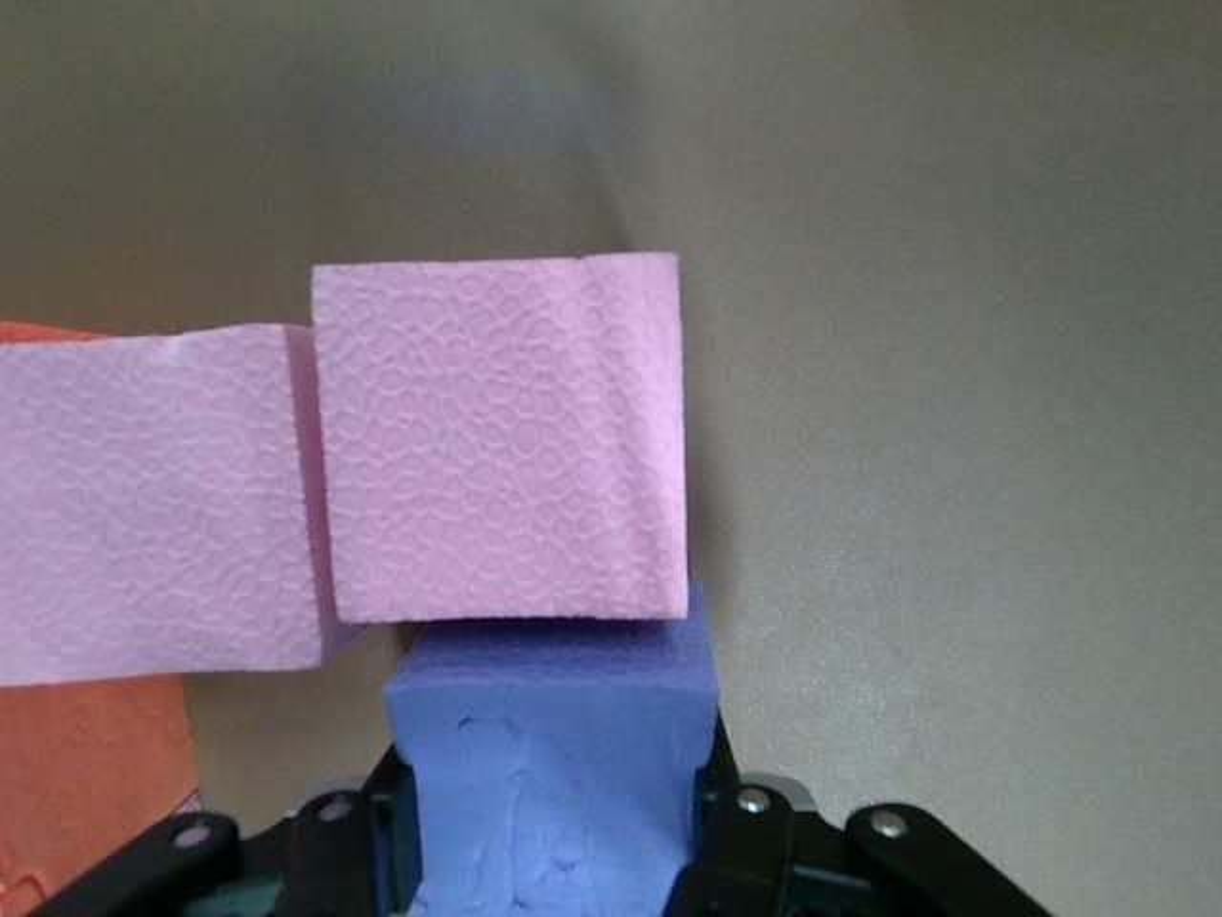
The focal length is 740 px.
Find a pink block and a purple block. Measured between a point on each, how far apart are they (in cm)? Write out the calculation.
Pink block: pixel (503, 396), depth ≈ 12.0 cm
Purple block: pixel (554, 736), depth ≈ 12.3 cm
Difference across the image ≈ 5.7 cm
Depth difference = 12.3 - 12.0 = 0.3 cm
Distance = √(difference across the image² + depth difference²) = √(5.7² + 0.3²) = 5.7 cm
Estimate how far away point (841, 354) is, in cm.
18.1
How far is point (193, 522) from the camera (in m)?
0.125
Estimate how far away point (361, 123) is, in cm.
18.1
